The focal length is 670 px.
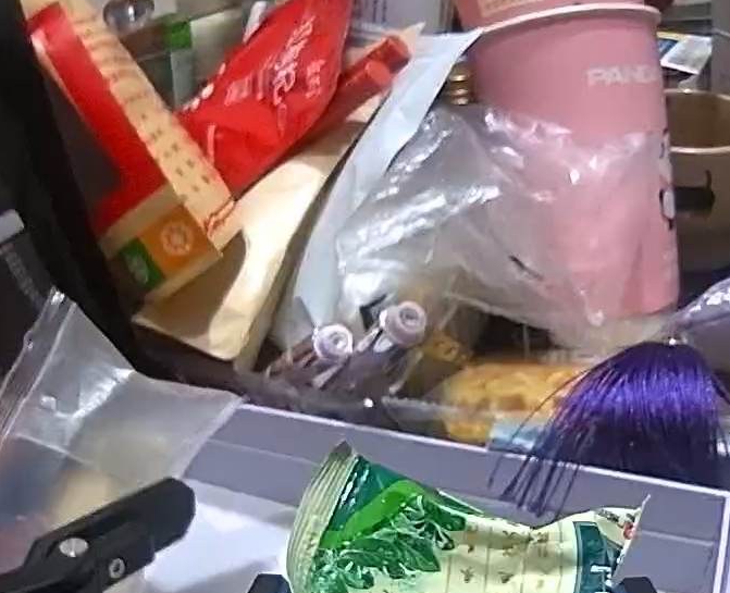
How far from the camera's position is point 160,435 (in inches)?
7.19

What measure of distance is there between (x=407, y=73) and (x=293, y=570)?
0.704 ft

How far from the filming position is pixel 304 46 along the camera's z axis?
329 millimetres

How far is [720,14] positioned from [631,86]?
0.15 metres

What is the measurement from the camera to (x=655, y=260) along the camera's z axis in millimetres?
239

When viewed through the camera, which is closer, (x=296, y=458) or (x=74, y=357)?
(x=74, y=357)

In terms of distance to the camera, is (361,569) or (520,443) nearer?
(361,569)

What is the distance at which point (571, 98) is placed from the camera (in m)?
0.23

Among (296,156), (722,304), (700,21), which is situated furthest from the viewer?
(700,21)

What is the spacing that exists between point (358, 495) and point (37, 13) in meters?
0.21

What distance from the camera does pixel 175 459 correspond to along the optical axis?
0.609 feet

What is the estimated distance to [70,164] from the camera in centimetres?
23.3

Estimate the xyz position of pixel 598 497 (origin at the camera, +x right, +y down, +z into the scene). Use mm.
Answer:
(64, 54, 169)

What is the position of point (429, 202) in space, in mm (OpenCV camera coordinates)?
(17, -26, 183)

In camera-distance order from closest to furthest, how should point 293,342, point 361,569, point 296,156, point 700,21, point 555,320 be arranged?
point 361,569, point 555,320, point 293,342, point 296,156, point 700,21

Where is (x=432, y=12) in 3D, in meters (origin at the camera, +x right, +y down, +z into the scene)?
(0.031, -0.153, 0.335)

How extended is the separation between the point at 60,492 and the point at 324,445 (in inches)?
3.42

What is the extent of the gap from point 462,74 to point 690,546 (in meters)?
0.18

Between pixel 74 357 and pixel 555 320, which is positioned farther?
pixel 555 320

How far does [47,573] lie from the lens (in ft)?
0.41

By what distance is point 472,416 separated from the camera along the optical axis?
0.20 metres

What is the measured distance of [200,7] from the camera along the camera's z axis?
0.51 m
